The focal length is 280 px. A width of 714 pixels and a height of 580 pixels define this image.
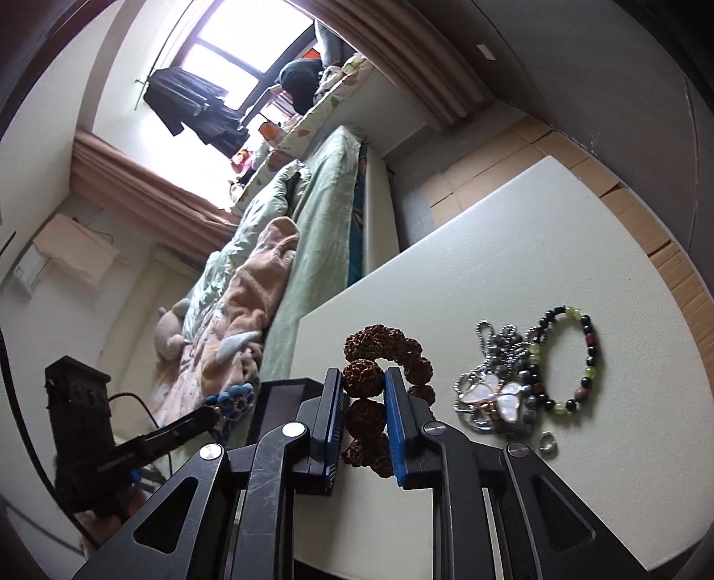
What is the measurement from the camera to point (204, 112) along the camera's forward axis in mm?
1498

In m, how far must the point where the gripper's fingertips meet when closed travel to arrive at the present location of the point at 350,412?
0.022

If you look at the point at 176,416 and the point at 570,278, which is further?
the point at 176,416

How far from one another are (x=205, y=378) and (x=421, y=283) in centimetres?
44.1

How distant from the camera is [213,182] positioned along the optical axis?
2007 millimetres

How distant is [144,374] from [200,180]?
5.432 feet

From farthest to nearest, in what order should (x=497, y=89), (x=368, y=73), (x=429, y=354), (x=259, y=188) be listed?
(x=259, y=188)
(x=368, y=73)
(x=497, y=89)
(x=429, y=354)

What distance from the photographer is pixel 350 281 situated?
0.649m

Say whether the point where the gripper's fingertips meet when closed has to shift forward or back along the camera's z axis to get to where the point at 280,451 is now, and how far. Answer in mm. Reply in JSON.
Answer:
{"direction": "back", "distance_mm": 62}

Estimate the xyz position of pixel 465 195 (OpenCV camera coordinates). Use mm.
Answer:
(420, -450, 990)

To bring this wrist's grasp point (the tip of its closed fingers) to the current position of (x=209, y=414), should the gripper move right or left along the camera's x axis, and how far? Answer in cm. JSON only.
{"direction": "left", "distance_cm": 12.4}

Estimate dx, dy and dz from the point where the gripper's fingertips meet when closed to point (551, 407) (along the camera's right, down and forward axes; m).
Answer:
(0.118, 0.026, 0.004)

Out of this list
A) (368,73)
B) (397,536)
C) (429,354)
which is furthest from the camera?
(368,73)

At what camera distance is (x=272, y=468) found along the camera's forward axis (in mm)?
61

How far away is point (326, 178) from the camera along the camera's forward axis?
0.869 metres

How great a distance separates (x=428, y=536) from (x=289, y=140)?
189.8 cm

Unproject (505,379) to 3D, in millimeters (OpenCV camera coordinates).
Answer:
(97, 49, 163)

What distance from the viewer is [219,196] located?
199.4 centimetres

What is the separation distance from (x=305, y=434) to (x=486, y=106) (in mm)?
1797

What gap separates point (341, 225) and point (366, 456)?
69.6 centimetres

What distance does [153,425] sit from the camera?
1.251 metres

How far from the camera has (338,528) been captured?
197mm

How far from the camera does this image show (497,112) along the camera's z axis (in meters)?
1.066

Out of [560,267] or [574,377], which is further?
[560,267]

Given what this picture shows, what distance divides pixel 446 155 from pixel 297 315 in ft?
4.049

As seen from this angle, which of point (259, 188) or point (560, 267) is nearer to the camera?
point (560, 267)

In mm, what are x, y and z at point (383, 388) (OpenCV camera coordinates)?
(9, 35, 114)
